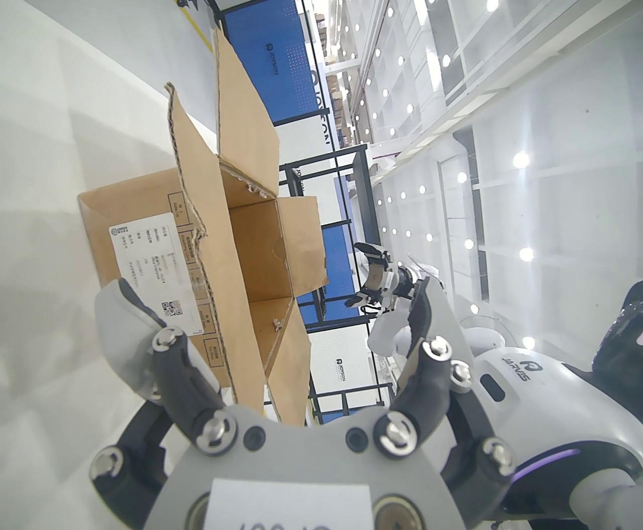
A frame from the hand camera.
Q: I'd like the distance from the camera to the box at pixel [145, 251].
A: 0.8ft
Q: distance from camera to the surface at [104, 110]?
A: 0.9ft
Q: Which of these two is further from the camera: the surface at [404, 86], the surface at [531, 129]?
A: the surface at [404, 86]
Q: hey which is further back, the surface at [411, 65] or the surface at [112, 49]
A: the surface at [411, 65]
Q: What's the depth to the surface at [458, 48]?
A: 12.4ft
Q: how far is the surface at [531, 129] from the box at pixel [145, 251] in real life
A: 17.6ft
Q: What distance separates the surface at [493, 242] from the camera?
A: 14.8ft
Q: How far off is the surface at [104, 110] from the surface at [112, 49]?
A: 4.7ft
